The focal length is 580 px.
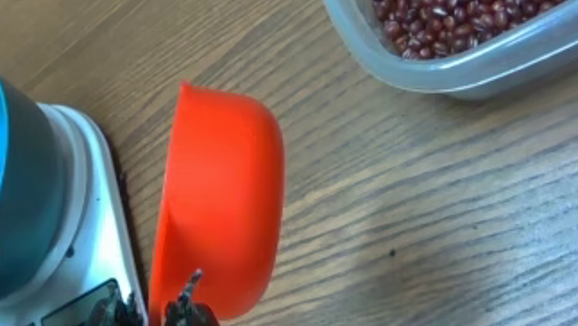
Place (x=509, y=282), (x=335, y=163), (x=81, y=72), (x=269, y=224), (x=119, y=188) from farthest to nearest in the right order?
(x=81, y=72) > (x=119, y=188) > (x=335, y=163) > (x=509, y=282) > (x=269, y=224)

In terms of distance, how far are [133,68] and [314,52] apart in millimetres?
145

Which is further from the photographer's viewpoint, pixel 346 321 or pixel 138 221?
pixel 138 221

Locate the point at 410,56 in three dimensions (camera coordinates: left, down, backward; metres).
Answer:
(-0.052, -0.048, -0.270)

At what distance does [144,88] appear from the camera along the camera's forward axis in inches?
15.87

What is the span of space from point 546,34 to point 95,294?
26.8 centimetres

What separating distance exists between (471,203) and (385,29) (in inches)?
3.46

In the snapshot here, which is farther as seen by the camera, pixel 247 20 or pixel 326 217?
pixel 247 20

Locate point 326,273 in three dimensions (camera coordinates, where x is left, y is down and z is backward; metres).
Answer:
(-0.017, 0.054, -0.305)

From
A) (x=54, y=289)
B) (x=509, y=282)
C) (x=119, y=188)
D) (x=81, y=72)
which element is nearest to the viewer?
(x=509, y=282)

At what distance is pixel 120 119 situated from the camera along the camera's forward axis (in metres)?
0.405

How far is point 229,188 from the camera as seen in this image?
0.128 meters

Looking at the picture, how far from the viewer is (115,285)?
335mm

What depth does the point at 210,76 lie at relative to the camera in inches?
14.85

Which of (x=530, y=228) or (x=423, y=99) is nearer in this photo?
(x=530, y=228)

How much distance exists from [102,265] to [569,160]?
249 mm

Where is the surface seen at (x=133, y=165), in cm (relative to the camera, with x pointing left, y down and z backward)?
(10.6, 0.2, -38.7)

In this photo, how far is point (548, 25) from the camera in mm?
217

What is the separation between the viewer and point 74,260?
35.5cm

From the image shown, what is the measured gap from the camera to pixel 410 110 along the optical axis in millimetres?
310

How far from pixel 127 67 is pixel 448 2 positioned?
0.787 feet

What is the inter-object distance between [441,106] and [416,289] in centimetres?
8.8

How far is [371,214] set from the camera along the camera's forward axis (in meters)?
0.304
